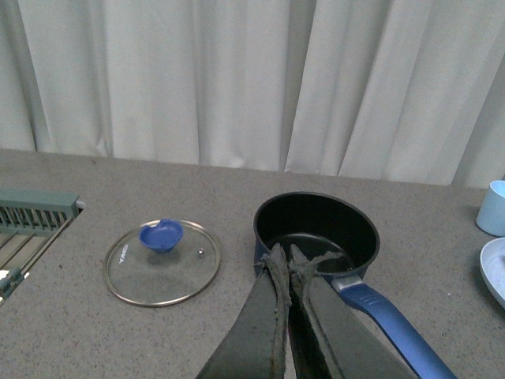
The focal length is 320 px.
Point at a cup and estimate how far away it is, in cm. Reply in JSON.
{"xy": [491, 213], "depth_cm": 57.0}
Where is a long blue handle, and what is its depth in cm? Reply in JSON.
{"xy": [360, 296], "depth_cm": 33.7}
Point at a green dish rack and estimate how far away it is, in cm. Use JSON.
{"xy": [34, 216], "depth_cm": 61.9}
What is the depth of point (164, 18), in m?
0.57
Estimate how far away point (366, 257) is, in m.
0.43
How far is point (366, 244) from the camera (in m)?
0.45
